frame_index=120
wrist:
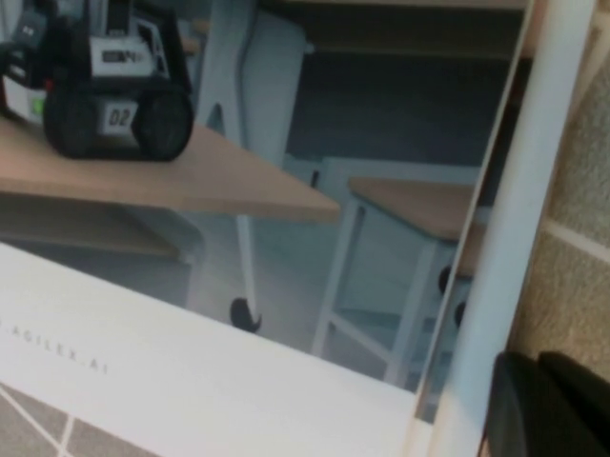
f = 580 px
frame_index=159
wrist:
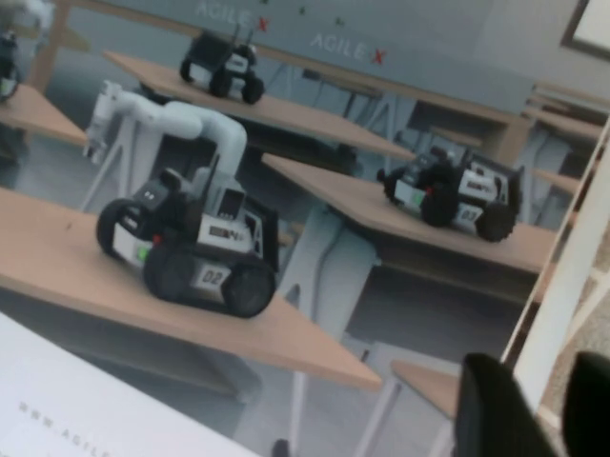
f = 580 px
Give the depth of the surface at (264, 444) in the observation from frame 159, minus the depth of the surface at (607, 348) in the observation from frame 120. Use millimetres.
61
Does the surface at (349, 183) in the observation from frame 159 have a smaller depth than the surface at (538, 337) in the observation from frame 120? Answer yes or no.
No
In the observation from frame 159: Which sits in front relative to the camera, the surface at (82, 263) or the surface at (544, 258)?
surface at (544, 258)
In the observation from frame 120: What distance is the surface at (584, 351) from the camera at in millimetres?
126
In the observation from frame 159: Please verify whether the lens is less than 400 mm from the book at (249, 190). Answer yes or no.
Yes
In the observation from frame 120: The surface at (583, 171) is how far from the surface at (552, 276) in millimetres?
23
